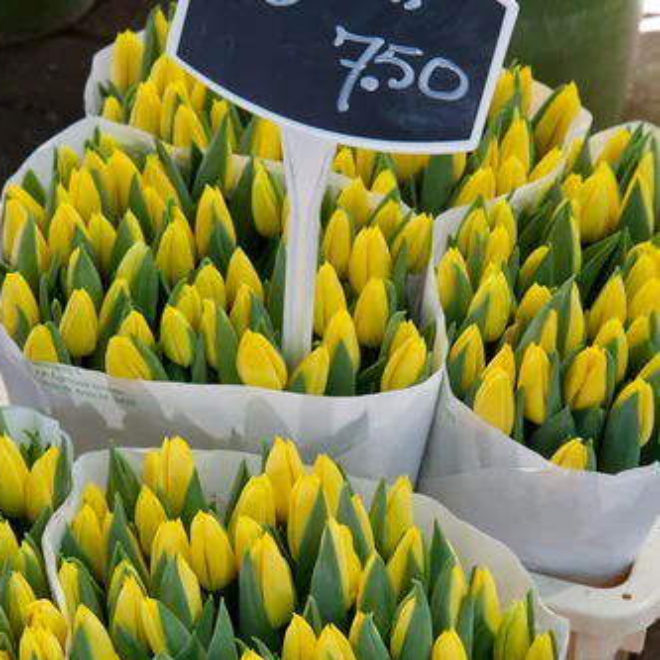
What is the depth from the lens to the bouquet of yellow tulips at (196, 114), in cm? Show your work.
Edge pixels: (87, 76), (567, 155)
True span across the line of sight: about 29.0 cm
Span in pixels = sqrt((567 - 87)^2 + (155 - 76)^2) = 486 px
Focal length: about 2860 px
Depth = focal length * true span / span in pixels = 2860 * 29.0 / 486 = 170.7 cm
